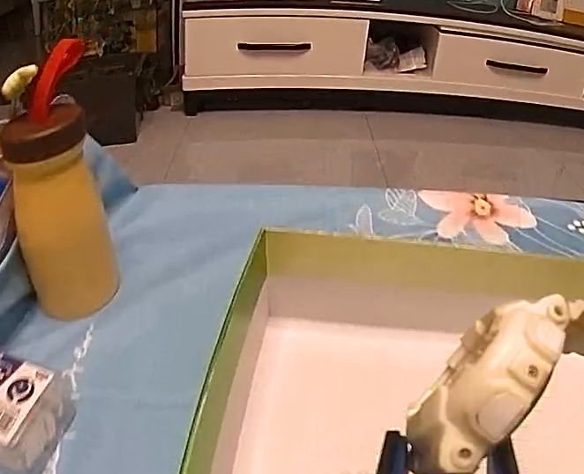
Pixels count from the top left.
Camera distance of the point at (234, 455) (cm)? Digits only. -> 27.3
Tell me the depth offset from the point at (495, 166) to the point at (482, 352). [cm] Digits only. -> -150.4
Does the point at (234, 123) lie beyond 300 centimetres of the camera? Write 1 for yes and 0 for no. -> 0
